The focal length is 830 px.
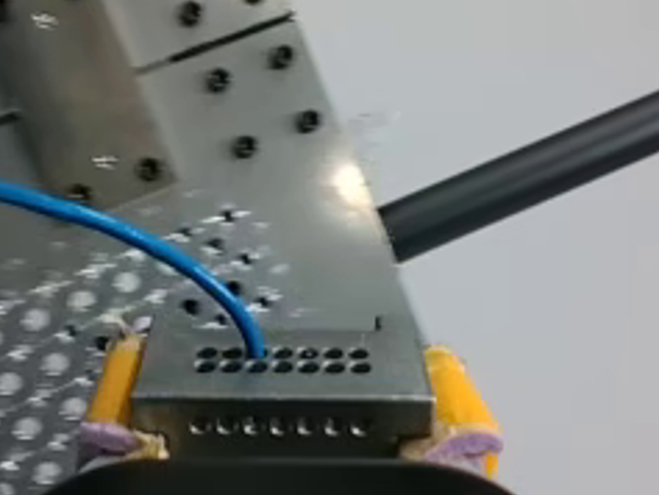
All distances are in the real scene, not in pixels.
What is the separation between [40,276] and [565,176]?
0.254 m

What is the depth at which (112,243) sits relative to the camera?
1.123 ft

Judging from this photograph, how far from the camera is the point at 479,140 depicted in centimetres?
106.5

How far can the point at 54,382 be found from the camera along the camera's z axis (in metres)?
0.337

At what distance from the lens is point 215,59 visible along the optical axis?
1.157ft

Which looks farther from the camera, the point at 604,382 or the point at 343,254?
the point at 604,382

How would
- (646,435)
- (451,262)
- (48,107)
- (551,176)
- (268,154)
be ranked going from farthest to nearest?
1. (646,435)
2. (451,262)
3. (551,176)
4. (268,154)
5. (48,107)

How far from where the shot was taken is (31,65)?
330mm

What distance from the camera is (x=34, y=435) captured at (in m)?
0.335

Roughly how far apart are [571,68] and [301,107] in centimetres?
82.1

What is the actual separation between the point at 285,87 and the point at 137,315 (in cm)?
11.6

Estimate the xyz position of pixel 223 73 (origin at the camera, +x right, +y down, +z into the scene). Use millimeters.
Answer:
(-45, -73, 351)

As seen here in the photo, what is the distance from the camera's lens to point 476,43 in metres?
1.057

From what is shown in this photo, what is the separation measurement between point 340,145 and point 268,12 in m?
0.065

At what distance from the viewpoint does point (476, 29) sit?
3.463 ft

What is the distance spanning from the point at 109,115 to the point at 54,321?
87 mm

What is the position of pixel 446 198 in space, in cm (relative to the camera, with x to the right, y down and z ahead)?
(5.6, -2.4, 41.0)

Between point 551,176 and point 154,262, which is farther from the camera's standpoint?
point 551,176

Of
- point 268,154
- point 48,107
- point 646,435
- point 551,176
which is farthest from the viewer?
point 646,435

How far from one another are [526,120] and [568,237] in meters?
0.158

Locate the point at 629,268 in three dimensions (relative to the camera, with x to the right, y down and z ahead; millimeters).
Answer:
(376, 26, 1082)

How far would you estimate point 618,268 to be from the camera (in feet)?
3.537

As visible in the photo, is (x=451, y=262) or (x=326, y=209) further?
(x=451, y=262)
